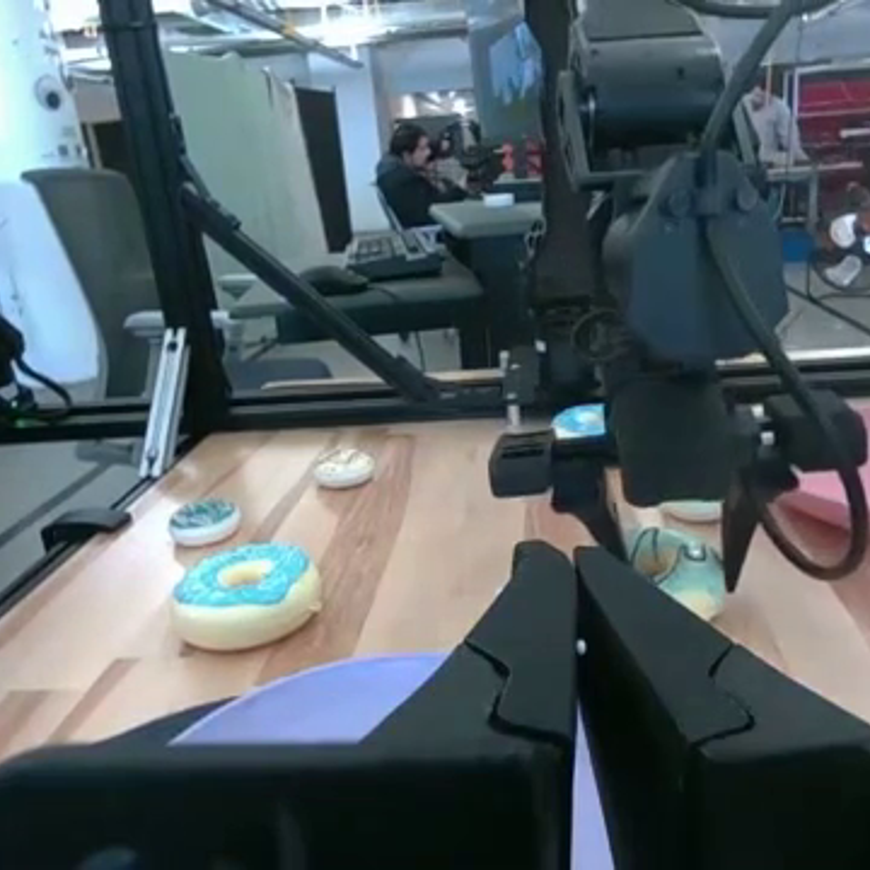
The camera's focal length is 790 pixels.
- Measure the width of the small donut at column 247, row 593 from the image. Use inches.
= 3.1
